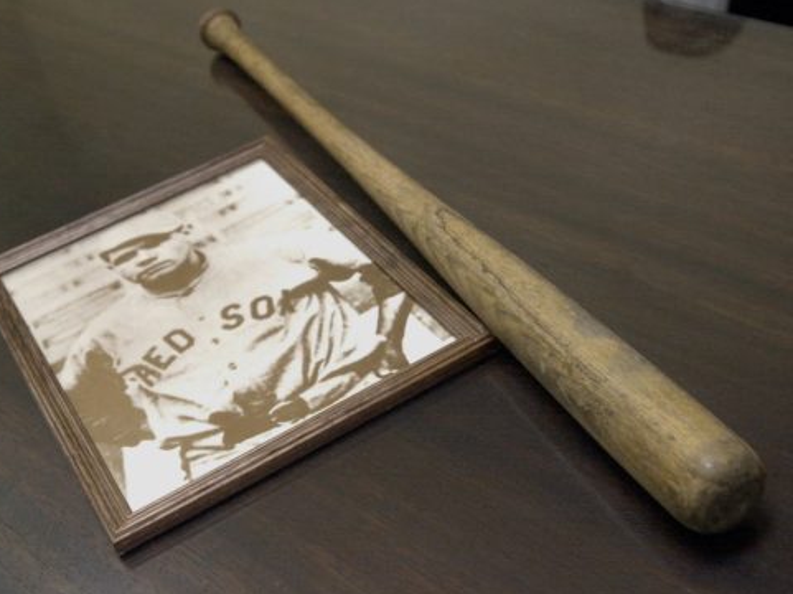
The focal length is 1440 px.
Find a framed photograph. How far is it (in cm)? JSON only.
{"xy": [215, 334], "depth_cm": 117.6}
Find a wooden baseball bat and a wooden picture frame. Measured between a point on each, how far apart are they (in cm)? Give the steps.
Wooden baseball bat: at (541, 327), depth ≈ 105.9 cm
Wooden picture frame: at (282, 431), depth ≈ 108.7 cm
Gap across the image ≈ 20.7 cm
Depth gap = 108.7 − 105.9 = 2.8 cm
Total distance = √(gap across the image² + depth gap²) = √(20.7² + 2.8²) = 20.9 cm
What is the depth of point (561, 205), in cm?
124.4
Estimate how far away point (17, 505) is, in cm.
109.4
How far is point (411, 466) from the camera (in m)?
1.070
